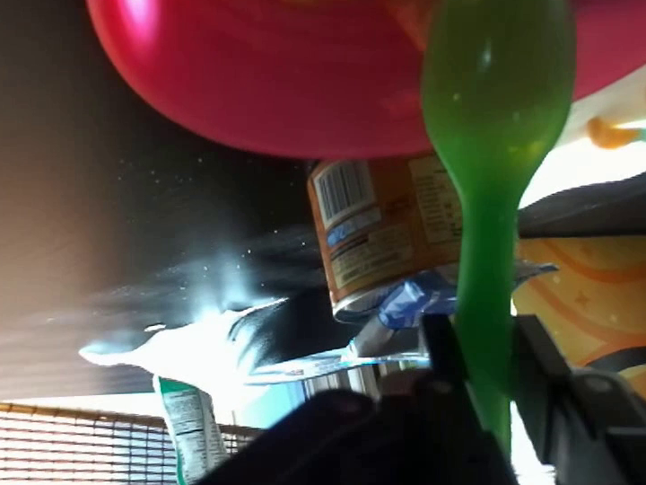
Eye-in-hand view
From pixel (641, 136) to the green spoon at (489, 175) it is 19.3 centimetres.
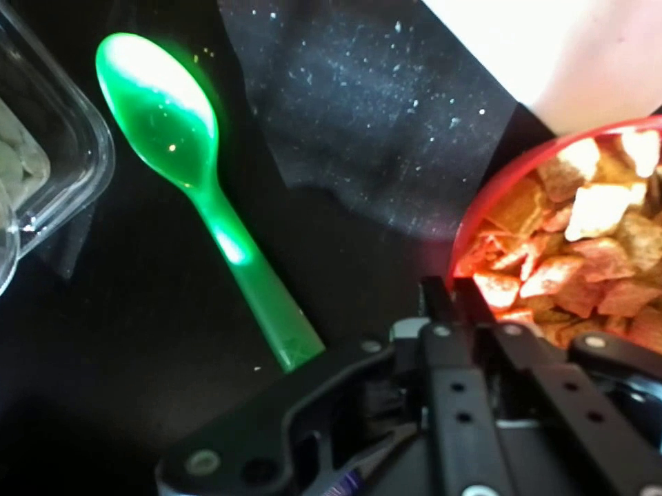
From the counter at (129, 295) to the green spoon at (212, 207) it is 6.4 centimetres.
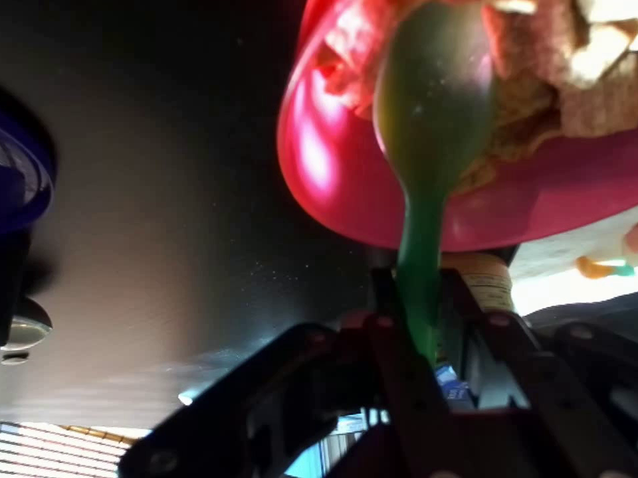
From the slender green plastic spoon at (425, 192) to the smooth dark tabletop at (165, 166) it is 10.3 centimetres.
